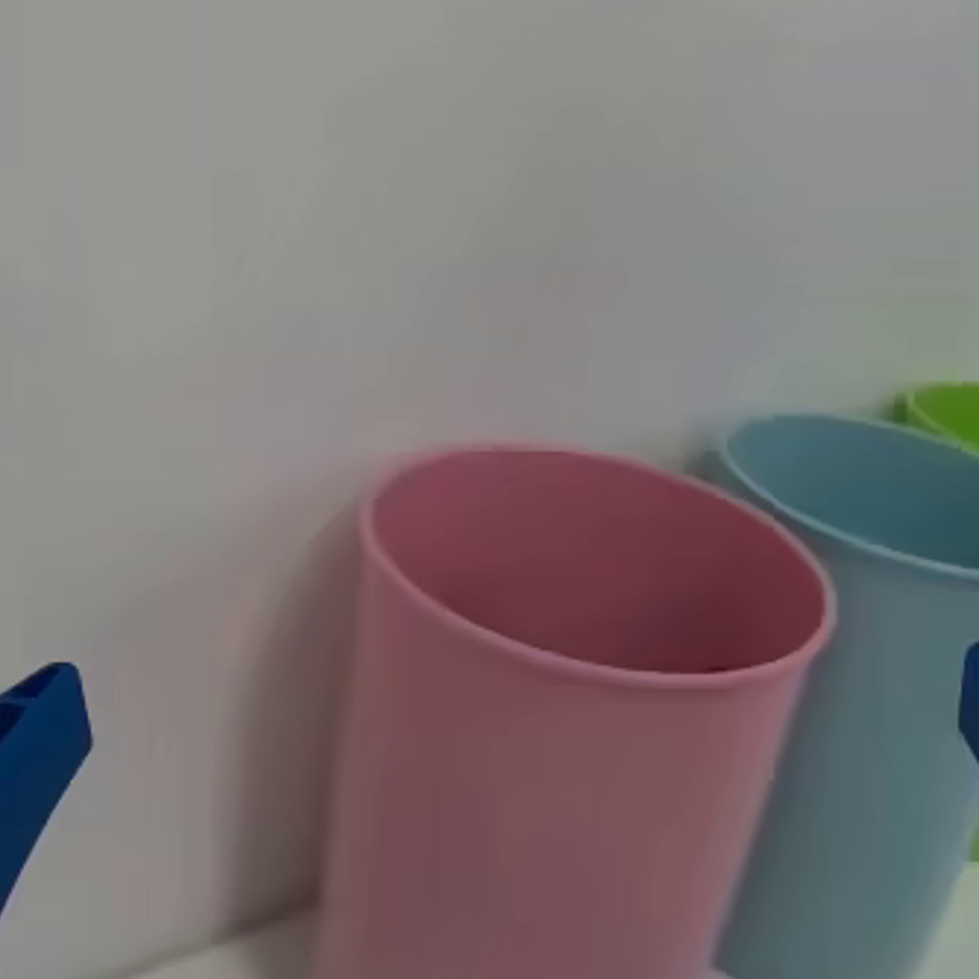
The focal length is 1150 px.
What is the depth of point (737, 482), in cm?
48.9
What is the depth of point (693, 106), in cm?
48.0
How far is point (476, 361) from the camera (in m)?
0.457
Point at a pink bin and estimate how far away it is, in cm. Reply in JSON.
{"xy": [567, 798], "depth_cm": 34.4}
